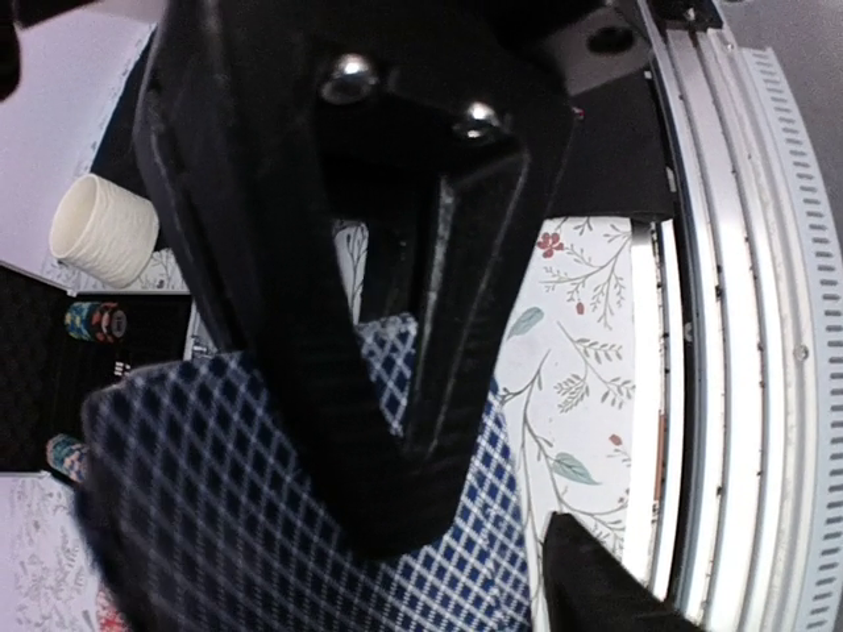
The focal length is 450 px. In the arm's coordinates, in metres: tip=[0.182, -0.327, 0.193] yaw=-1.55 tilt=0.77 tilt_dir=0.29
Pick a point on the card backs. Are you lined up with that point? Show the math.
Card backs: at (198, 527)
Going straight down, the gripper lands at: (419, 537)
Offset right in the image ≈ -0.012 m
Offset up in the image ≈ 0.011 m
Image right, in the arm's axes = (cos(yaw), sin(yaw)) = (cos(-1.55), sin(-1.55)) = (0.021, -1.000)
Image up, in the arm's axes = (-sin(yaw), cos(yaw)) = (1.000, 0.021)
Move = offset right × image right + offset up × image up = -0.012 × (0.021, -1.000) + 0.011 × (1.000, 0.021) = (0.011, 0.012) m
Goal = tip + move = (0.182, -0.327) + (0.011, 0.012) = (0.193, -0.315) m
Distance to move = √(0.011² + 0.012²) = 0.016 m
Lined up (within 0.02 m)? 0.016 < 0.02, so yes
